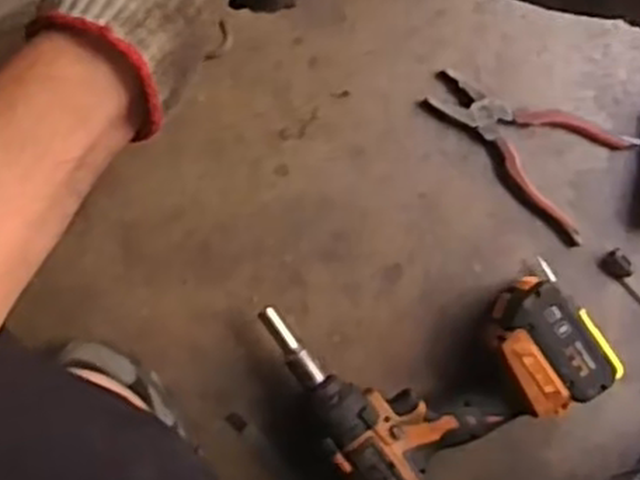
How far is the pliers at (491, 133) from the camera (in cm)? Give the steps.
Edge pixels: (418, 101), (639, 144)
Actual span across the line of sight ≈ 20.5 cm
Span in the image = √((639 - 418)² + (144 - 101)²) = 225 px
Focal length ≈ 860 px
Distance = focal length × actual span / span in the image = 860 × 20.5 / 225 = 78.4 cm
